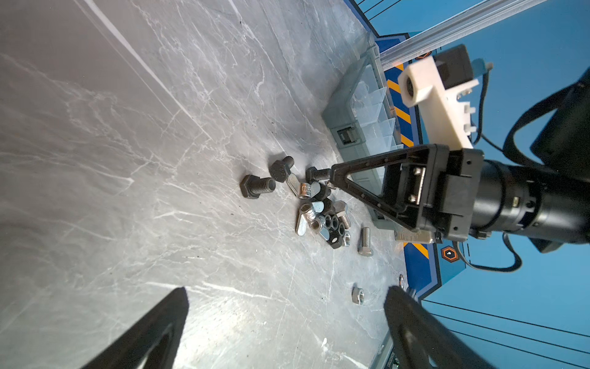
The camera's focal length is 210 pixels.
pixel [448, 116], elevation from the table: 0.164m
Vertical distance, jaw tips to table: 0.105m
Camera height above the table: 0.172m
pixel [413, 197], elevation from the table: 0.137m
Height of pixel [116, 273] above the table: 0.000m
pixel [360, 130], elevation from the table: 0.050m
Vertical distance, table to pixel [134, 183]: 0.000m
